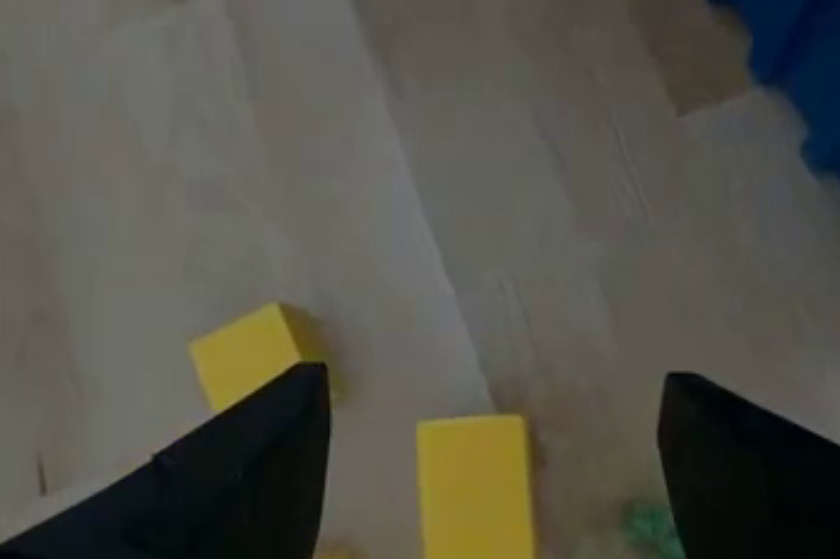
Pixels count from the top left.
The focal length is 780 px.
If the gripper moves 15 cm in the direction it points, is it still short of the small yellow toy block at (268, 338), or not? nope
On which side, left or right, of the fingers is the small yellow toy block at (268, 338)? left
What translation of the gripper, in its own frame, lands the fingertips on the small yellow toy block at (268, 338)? left: 5.5 cm, then down: 4.1 cm, then forward: 10.5 cm
